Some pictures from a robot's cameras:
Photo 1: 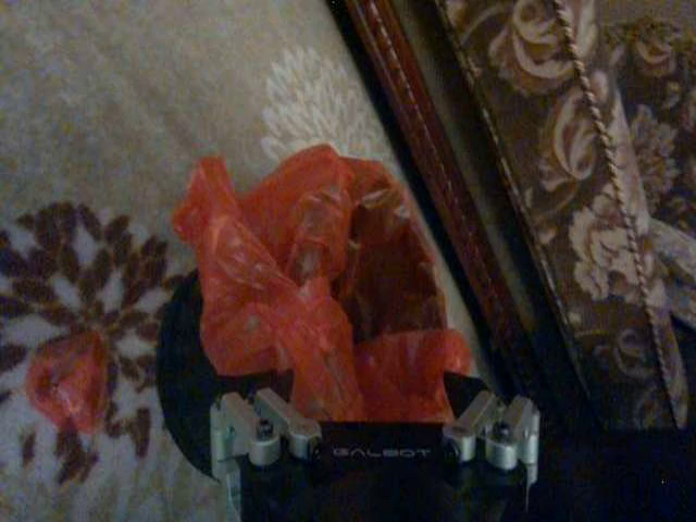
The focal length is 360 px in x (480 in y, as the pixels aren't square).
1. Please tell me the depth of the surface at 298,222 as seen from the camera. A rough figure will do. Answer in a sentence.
From the lens, the surface at 298,222 is about 12 inches away.
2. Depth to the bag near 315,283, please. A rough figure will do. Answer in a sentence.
The bag near 315,283 has a depth from the camera of 11 inches.
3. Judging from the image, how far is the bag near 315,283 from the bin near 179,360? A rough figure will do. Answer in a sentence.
A string stretched from the bag near 315,283 to the bin near 179,360 would measure 9 inches.
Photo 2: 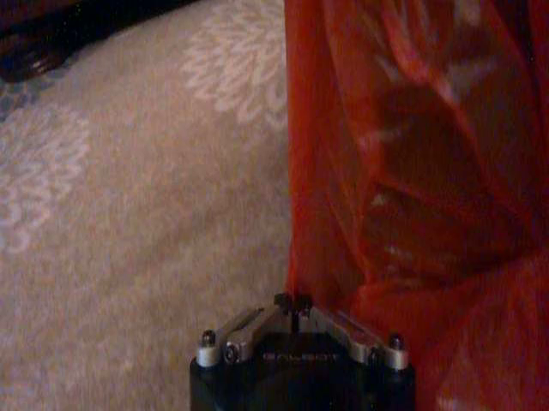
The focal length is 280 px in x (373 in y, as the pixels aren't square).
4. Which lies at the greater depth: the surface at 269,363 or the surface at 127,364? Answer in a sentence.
Measured from the camera, the farther of the surface at 269,363 and the surface at 127,364 is the surface at 127,364.
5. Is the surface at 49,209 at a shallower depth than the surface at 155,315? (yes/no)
no
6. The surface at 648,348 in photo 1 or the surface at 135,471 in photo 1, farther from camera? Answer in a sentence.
From the camera's viewpoint, the farther of the surface at 648,348 in photo 1 and the surface at 135,471 in photo 1 is the surface at 648,348 in photo 1.
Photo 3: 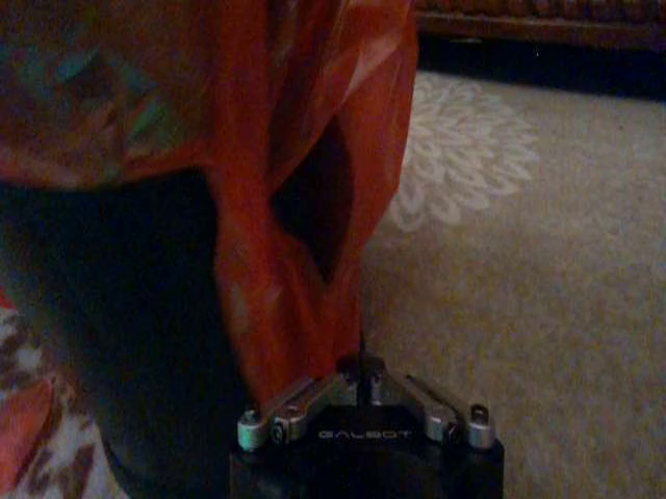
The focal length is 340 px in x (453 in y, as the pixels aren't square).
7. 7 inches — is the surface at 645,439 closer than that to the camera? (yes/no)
no
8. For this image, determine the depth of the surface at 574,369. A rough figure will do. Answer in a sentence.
The surface at 574,369 has a depth from the camera of 11 inches.
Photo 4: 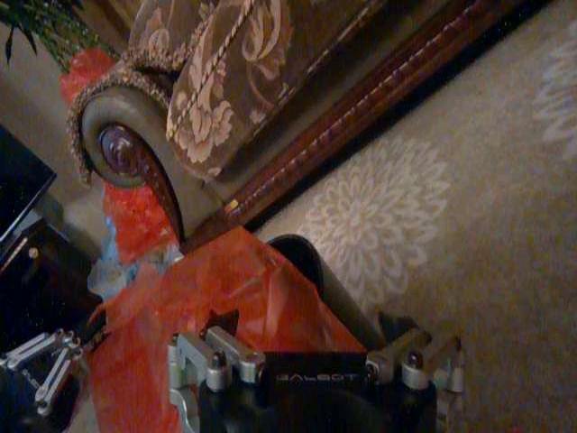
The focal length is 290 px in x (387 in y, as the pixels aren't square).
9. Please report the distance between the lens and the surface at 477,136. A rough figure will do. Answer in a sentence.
Looking through the camera, the surface at 477,136 is about 24 inches away.
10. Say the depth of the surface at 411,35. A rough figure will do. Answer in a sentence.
From the viewpoint of this photo, the surface at 411,35 is 27 inches away.
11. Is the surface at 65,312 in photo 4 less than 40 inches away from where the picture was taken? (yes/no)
no
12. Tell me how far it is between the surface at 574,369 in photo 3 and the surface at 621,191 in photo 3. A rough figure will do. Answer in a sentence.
The segment joining the surface at 574,369 in photo 3 and the surface at 621,191 in photo 3 has a length of 10 inches.
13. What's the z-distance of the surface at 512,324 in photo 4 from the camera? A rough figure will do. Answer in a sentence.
Along the camera's viewing axis, the surface at 512,324 in photo 4 is 16 inches out.
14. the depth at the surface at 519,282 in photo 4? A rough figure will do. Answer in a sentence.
Looking through the camera, the surface at 519,282 in photo 4 is about 17 inches away.
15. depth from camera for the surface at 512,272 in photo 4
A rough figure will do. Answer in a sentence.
The image puts the surface at 512,272 in photo 4 at a depth of 17 inches.
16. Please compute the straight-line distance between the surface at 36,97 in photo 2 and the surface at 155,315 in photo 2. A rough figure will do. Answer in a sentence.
distance from the surface at 36,97 in photo 2 to the surface at 155,315 in photo 2 is roughly 19 inches
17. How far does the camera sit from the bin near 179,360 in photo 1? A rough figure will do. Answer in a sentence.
The camera sees the bin near 179,360 in photo 1 at a depth of 16 inches.
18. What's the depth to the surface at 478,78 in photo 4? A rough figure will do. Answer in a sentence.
The z-distance from the camera to the surface at 478,78 in photo 4 is 28 inches.
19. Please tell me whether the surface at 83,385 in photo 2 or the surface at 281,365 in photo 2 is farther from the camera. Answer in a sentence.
Of the surface at 83,385 in photo 2 and the surface at 281,365 in photo 2, the one farther from the camera is the surface at 83,385 in photo 2.
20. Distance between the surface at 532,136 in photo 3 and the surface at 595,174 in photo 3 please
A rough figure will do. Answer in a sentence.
The surface at 532,136 in photo 3 and the surface at 595,174 in photo 3 sit about 4 inches from each other.
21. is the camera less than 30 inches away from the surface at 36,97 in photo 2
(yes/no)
yes
